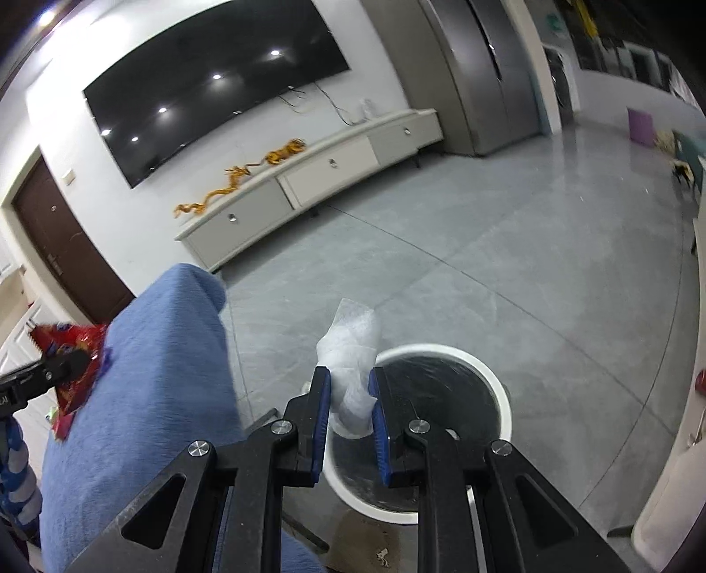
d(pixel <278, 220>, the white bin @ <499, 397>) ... 1.41 m
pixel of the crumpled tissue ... <353, 353>
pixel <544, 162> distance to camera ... 1.17 m
